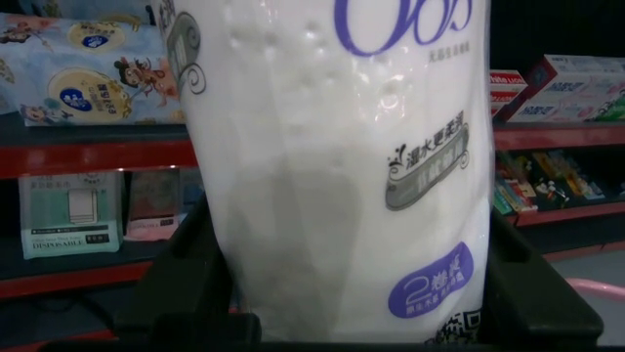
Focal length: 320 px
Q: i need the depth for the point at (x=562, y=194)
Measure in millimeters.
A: around 1021 millimeters
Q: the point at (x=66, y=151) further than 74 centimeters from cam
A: no
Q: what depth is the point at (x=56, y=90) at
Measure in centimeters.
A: around 34.9 centimeters
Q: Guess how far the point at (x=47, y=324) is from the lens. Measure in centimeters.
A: around 92.2 centimeters
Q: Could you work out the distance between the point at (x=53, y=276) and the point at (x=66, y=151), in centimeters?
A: around 46.1 centimeters
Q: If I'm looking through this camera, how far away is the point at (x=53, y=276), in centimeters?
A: around 68.4 centimeters
